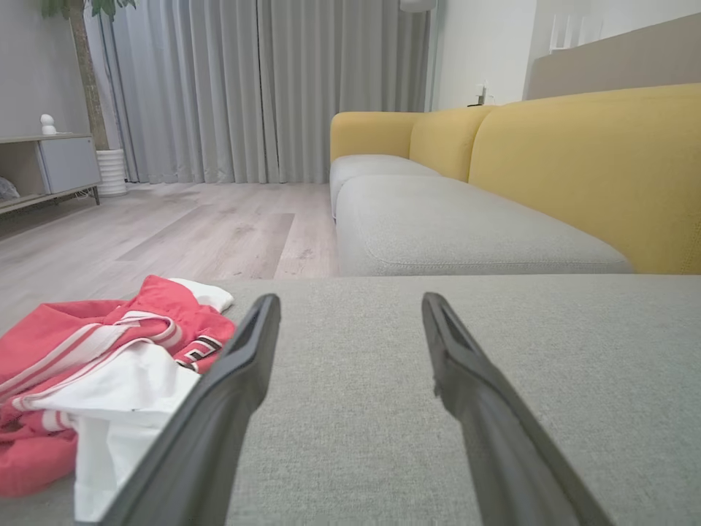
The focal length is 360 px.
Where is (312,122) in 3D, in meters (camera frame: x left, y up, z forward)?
(0.385, 1.409, 3.632)

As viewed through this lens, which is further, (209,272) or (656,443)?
(209,272)

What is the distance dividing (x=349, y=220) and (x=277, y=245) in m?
0.83

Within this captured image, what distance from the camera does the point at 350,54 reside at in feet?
11.35

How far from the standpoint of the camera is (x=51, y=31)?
2558 millimetres

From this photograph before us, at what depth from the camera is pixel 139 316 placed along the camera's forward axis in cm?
31.0

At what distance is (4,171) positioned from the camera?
6.809 ft

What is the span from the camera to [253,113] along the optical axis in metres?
3.56

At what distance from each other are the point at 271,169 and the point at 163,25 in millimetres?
1555

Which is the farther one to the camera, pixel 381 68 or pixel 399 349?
pixel 381 68

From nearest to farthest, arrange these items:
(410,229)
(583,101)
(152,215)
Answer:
(410,229), (583,101), (152,215)

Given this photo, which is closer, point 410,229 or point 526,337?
point 526,337

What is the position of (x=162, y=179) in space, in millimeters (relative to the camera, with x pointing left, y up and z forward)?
(1929, 859, 3668)

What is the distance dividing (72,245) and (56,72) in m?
1.75

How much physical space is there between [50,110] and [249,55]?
1.71 metres

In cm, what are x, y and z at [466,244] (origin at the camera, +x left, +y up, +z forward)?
(-22.9, 3.6, 70.5)

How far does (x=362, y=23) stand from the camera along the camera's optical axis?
3.38 metres

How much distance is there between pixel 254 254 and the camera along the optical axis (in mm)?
1680

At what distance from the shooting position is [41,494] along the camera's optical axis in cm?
19.0

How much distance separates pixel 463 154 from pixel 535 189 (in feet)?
2.24

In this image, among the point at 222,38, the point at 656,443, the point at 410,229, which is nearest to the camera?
the point at 656,443

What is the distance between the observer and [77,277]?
4.634 ft

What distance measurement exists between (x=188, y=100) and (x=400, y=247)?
356.4 centimetres
